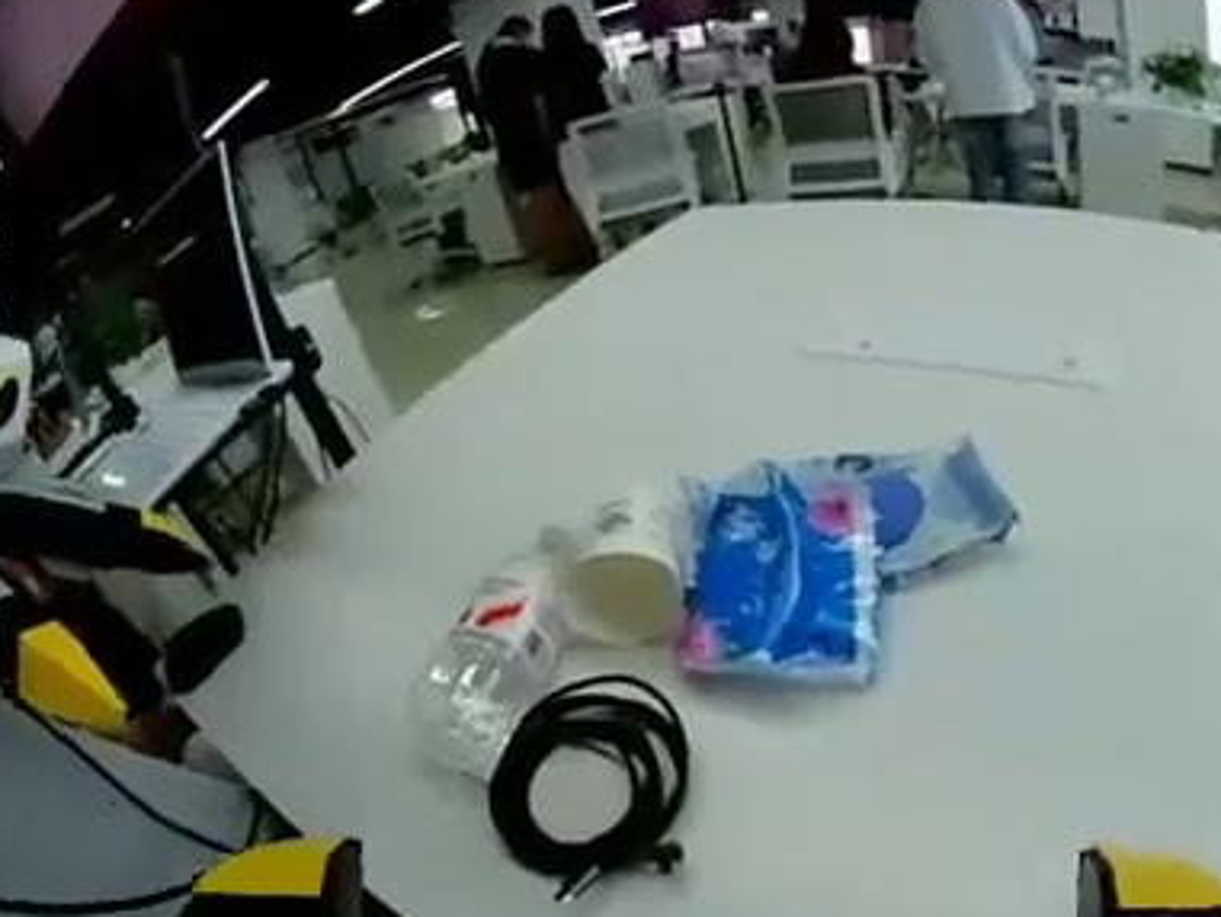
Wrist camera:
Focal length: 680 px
Q1. If a divider were set up midway between the bottle at (491, 671) and the smaller blue packet at (783, 607), which compartment would the bottle at (491, 671) end up in, from the camera's view: left or right? Format: JSON
A1. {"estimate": "left"}

Q2. To shift a zoomed-in viewing window from the smaller blue packet at (783, 607) over to the bottle at (491, 671), would the window move left or right? Format: JSON
A2. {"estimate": "left"}

